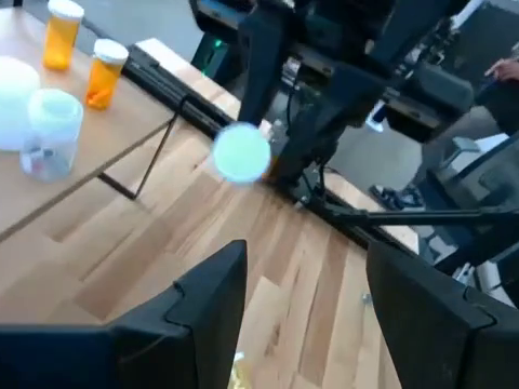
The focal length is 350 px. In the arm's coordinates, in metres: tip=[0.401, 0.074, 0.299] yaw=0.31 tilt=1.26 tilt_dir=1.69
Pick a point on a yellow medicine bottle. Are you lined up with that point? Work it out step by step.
Yellow medicine bottle: pixel (54, 52)
Going straight down, the gripper lands: below the picture
Error right in the picture ≈ -0.182 m
Error up in the picture ≈ 0.269 m
Picture right, in the arm's axes = (cos(yaw), sin(yaw)) = (cos(0.31), sin(0.31)) = (0.952, 0.305)
Picture up, in the arm's axes = (-sin(yaw), cos(yaw)) = (-0.305, 0.952)
Move = error right * picture right + error up * picture up = -0.182 * (0.952, 0.305) + 0.269 * (-0.305, 0.952) = (-0.255, 0.201) m
Target = tip + move = (0.401, 0.074) + (-0.255, 0.201) = (0.146, 0.275) m
Length of the move = sqrt((-0.255)^2 + 0.201^2) = 0.325 m
Lined up (within 0.02 m)? 0.325 >= 0.02, so no
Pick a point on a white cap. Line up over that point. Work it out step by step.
White cap: pixel (111, 53)
Going straight down, the gripper lands: below the picture
Error right in the picture ≈ -0.127 m
Error up in the picture ≈ 0.241 m
Picture right, in the arm's axes = (cos(yaw), sin(yaw)) = (cos(0.31), sin(0.31)) = (0.952, 0.305)
Picture up, in the arm's axes = (-sin(yaw), cos(yaw)) = (-0.305, 0.952)
Move = error right * picture right + error up * picture up = -0.127 * (0.952, 0.305) + 0.241 * (-0.305, 0.952) = (-0.194, 0.191) m
Target = tip + move = (0.401, 0.074) + (-0.194, 0.191) = (0.207, 0.265) m
Length of the move = sqrt((-0.194)^2 + 0.191^2) = 0.272 m
Lined up before the move (within 0.02 m)? 0.272 >= 0.02, so no
